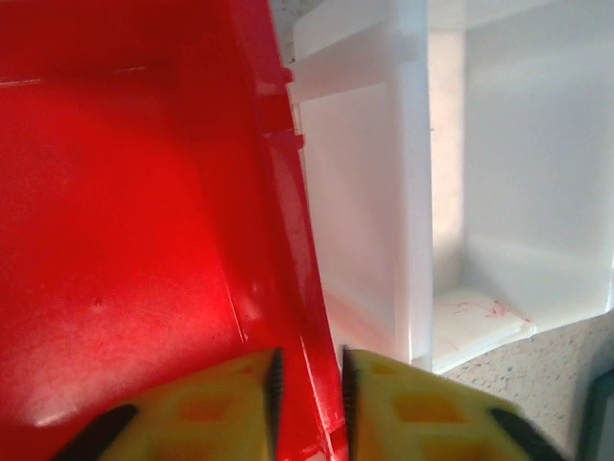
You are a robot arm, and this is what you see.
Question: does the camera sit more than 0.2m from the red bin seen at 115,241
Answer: No

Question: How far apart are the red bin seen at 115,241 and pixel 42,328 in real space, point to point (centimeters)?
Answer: 3.9cm

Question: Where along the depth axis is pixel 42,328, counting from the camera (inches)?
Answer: 5.0in

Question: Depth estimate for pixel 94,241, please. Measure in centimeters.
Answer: 12.8cm

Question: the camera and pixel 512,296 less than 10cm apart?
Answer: No

